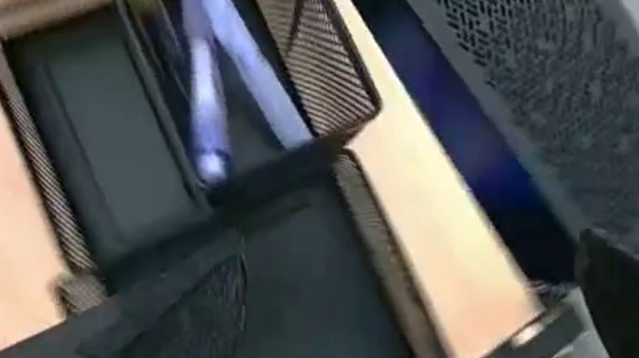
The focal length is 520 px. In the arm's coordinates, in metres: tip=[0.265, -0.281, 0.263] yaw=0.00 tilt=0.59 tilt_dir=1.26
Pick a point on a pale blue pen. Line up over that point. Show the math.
Pale blue pen: pixel (213, 24)
Going straight down, the gripper lands at: (333, 257)
Error right in the image ≈ -0.050 m
Error up in the image ≈ 0.072 m
Image right, in the arm's axes = (cos(yaw), sin(yaw)) = (cos(0.00), sin(0.00)) = (1.000, 0.000)
Image up, in the arm's axes = (-sin(yaw), cos(yaw)) = (0.000, 1.000)
Move = error right × image right + error up × image up = -0.050 × (1.000, 0.000) + 0.072 × (0.000, 1.000) = (-0.050, 0.072) m
Target = tip + move = (0.265, -0.281) + (-0.050, 0.072) = (0.215, -0.209) m
Distance to move = √((-0.050)² + 0.072²) = 0.088 m
Already lined up (within 0.02 m)? 0.088 ≥ 0.02, so no
